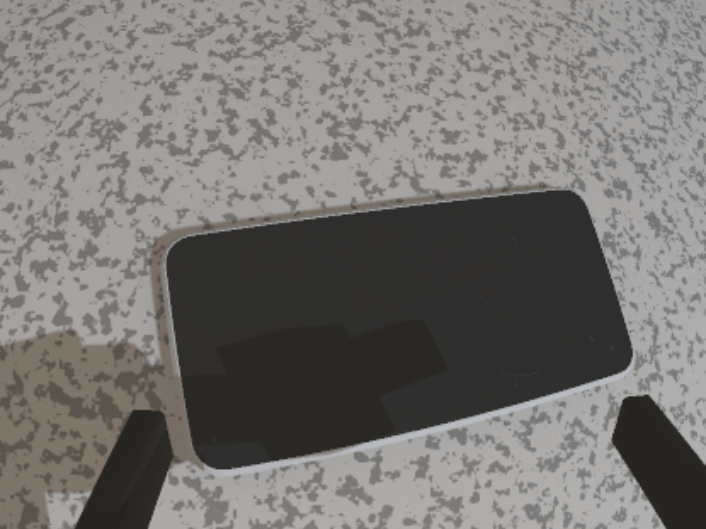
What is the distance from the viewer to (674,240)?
0.206m

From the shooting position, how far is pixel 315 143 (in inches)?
7.44

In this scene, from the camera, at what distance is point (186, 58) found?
7.58 inches

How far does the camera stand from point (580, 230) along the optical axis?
7.38 inches

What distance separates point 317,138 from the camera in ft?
0.623

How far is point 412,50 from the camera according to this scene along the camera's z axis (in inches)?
8.35

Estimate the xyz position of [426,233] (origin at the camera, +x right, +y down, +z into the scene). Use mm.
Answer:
(23, -10, 175)

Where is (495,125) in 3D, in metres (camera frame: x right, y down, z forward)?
(0.056, -0.054, 0.206)

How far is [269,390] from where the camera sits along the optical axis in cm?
15.1

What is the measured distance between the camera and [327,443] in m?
0.148

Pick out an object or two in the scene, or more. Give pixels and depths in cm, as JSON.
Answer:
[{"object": "phone", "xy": [385, 324], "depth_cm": 16.3}]
